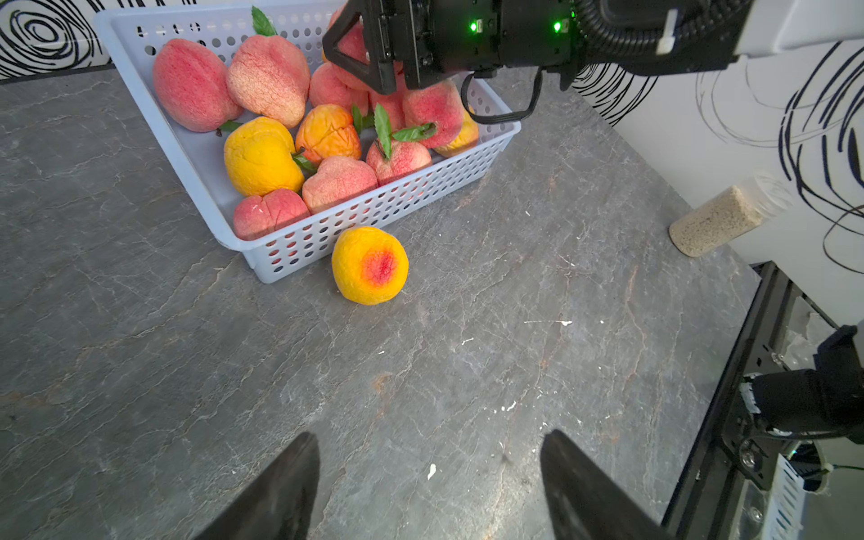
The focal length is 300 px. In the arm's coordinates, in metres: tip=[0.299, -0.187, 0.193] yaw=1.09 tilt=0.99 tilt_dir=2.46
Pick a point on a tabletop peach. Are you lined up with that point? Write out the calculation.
Tabletop peach: pixel (369, 265)
Going straight down, the gripper lands at: (364, 446)
Offset right in the image ≈ -0.015 m
Offset up in the image ≈ 0.126 m
Image right, in the arm's axes = (cos(yaw), sin(yaw)) = (cos(1.09), sin(1.09)) = (0.462, 0.887)
Image up, in the arm's axes = (-sin(yaw), cos(yaw)) = (-0.887, 0.462)
Move = offset right × image right + offset up × image up = -0.015 × (0.462, 0.887) + 0.126 × (-0.887, 0.462) = (-0.119, 0.045) m
Target = tip + move = (0.299, -0.187) + (-0.119, 0.045) = (0.180, -0.142) m
Distance to move = √((-0.119)² + 0.045²) = 0.127 m
Lined up (within 0.02 m)? 0.127 ≥ 0.02, so no
